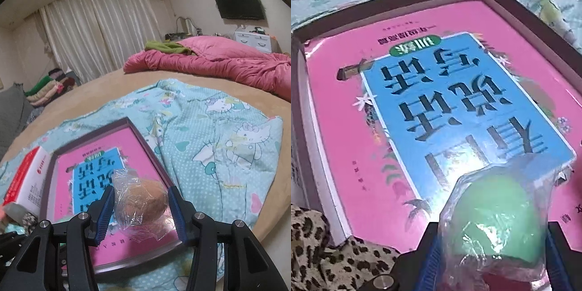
| farther of point (568, 161) and point (483, 16) | point (483, 16) |
| estimated depth of the pink book at (453, 96) | 214mm |
| depth at point (363, 48) | 252mm |
| the leopard-print cloth at (296, 240) z-depth | 105mm |
| measured depth of the dark shallow box at (543, 25) | 228mm |
